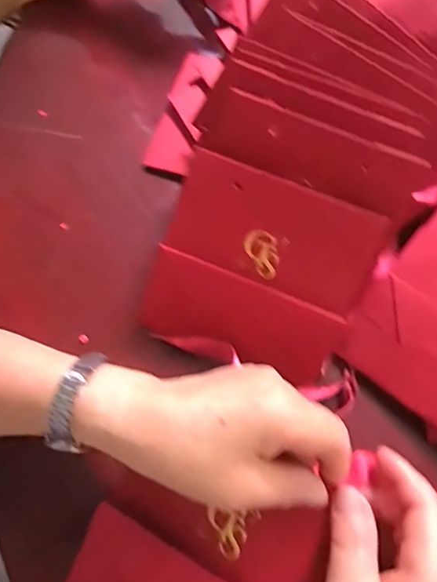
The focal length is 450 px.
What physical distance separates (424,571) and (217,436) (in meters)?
0.113

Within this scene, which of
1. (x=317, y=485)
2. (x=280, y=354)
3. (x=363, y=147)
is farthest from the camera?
(x=280, y=354)

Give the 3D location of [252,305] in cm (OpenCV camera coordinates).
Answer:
(2.5, 1.1, 32.5)

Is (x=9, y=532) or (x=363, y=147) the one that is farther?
(x=9, y=532)

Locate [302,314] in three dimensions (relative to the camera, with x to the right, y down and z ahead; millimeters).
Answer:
(61, 17, 326)

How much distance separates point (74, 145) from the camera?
426mm

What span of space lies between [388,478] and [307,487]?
4.8 centimetres

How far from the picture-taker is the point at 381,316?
1.073 feet

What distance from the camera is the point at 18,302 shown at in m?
0.356

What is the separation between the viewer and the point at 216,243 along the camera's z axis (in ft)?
1.048

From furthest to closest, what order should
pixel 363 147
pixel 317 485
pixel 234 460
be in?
pixel 363 147, pixel 317 485, pixel 234 460

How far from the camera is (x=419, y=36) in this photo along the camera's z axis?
34.0 centimetres

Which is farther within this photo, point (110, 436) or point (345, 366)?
point (345, 366)

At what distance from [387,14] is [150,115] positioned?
22.2 centimetres

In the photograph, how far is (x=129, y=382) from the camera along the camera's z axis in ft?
0.806

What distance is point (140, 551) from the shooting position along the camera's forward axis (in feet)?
0.827

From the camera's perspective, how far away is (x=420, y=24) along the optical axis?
0.342 m

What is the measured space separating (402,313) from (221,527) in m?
0.194

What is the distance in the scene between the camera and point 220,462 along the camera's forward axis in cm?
21.2

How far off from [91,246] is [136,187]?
7.1 cm

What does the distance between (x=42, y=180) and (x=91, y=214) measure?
53mm

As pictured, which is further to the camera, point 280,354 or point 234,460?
point 280,354

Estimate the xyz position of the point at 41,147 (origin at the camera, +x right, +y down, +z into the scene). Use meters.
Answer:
(-0.164, -0.133, 0.413)
